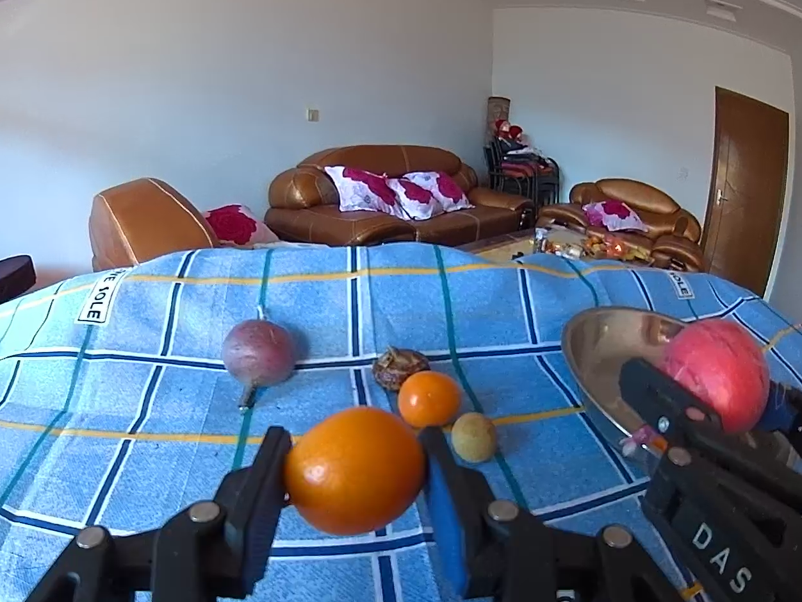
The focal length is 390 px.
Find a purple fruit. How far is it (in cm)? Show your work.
Position in the image: (256, 347)
Edges: (222, 353), (294, 353)
Size in the image = 294 − 222 = 72 px
True size ≈ 5.0 cm
Distance from the camera = focal length × true size ÷ size in the image = 390 × 5.0 ÷ 72 = 27.1 cm
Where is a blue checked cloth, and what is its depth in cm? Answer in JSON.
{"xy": [39, 425], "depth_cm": 22.2}
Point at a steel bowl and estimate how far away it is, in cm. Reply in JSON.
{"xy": [601, 338], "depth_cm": 30.1}
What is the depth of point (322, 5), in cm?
215.0
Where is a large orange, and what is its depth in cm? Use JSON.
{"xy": [356, 471], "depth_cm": 9.4}
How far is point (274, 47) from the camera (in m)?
2.107
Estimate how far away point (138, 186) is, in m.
1.168
